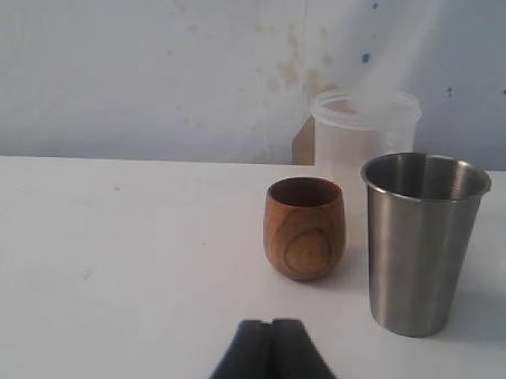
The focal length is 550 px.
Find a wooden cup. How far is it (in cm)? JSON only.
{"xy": [303, 227], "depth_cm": 45.9}
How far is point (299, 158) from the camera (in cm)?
78.6
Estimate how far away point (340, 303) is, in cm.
46.7
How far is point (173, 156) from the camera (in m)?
0.808
